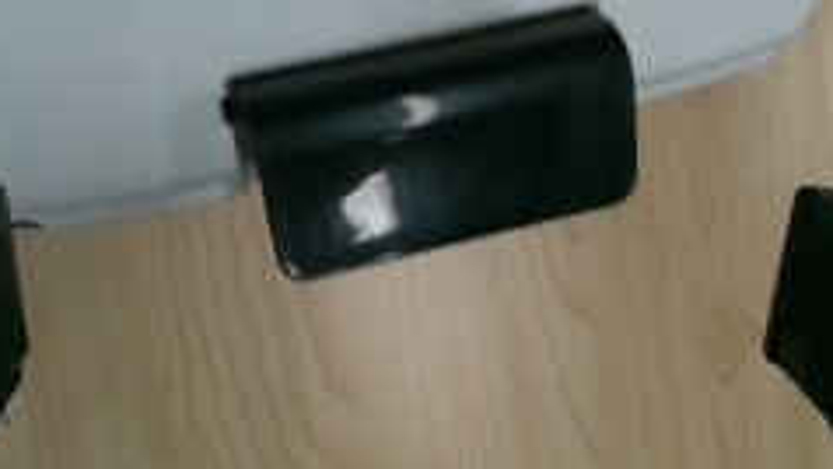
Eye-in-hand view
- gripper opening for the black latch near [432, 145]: 1.4 inches
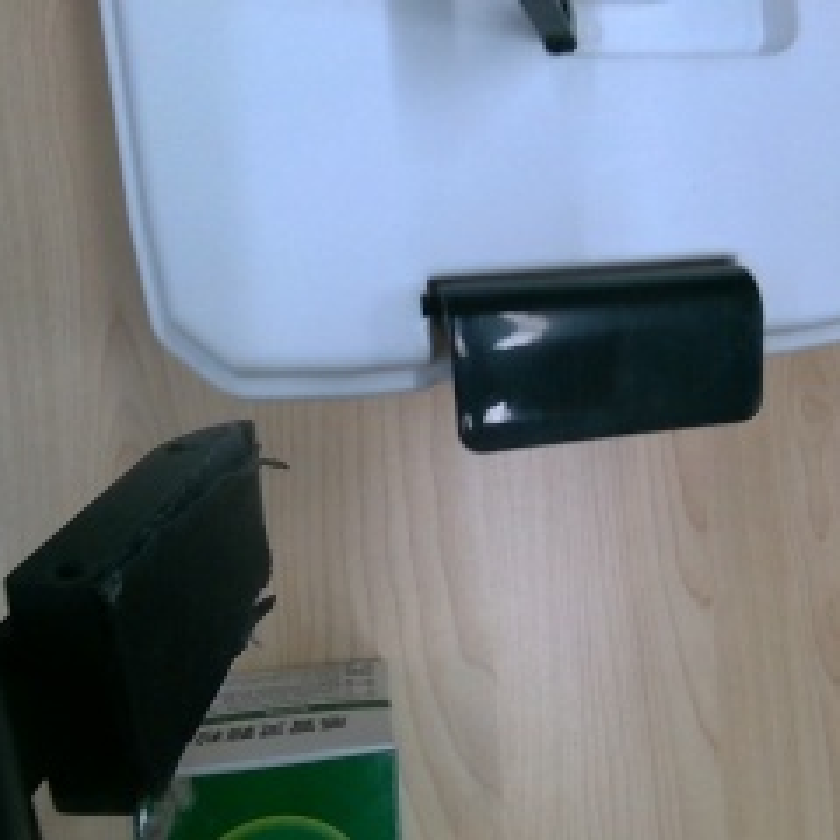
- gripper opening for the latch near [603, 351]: 1.4 inches
